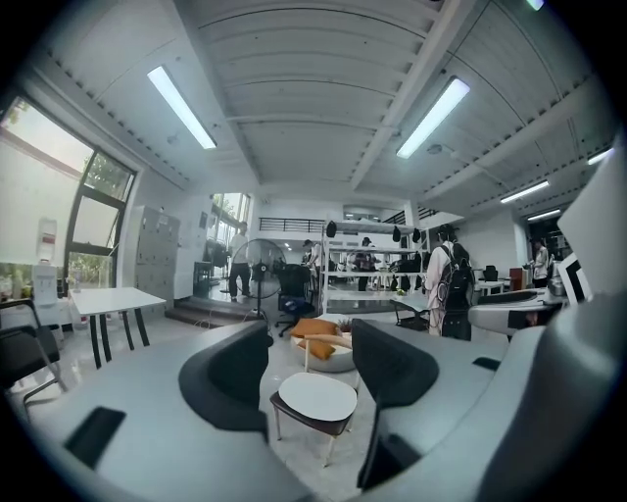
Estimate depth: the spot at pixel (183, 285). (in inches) From where the picture was taken, the spot at pixel (183, 285) is about 104 inches away.
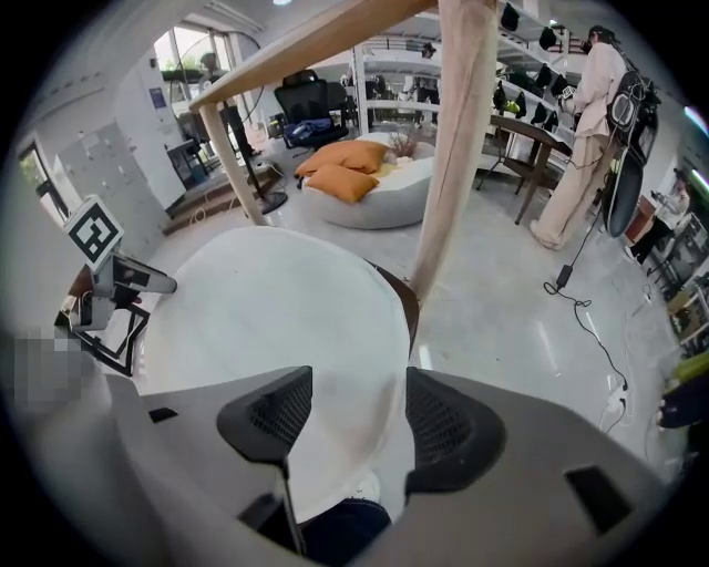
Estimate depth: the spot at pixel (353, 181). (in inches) From where the picture was taken, the spot at pixel (353, 181) is about 29 inches away.
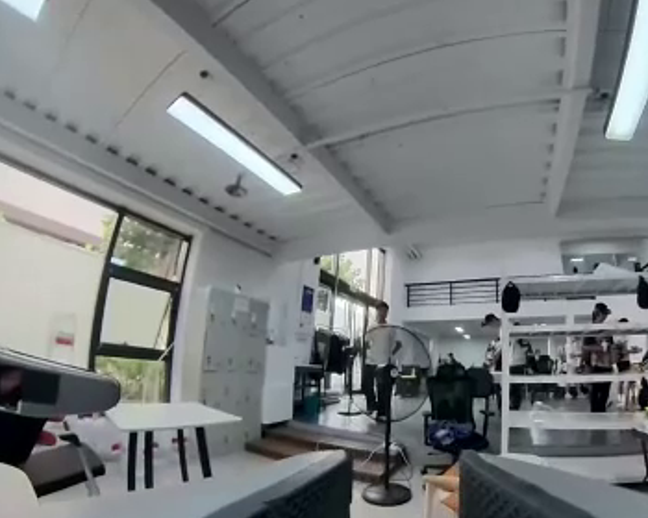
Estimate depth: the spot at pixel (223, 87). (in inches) From where the picture was taken, the spot at pixel (223, 87) is about 84 inches away.
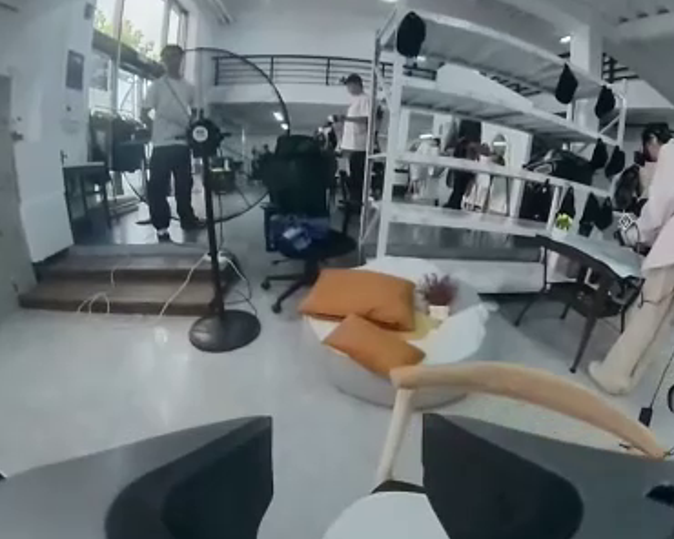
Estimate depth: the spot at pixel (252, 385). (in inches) From where the picture was taken, the spot at pixel (252, 385) is about 49 inches away.
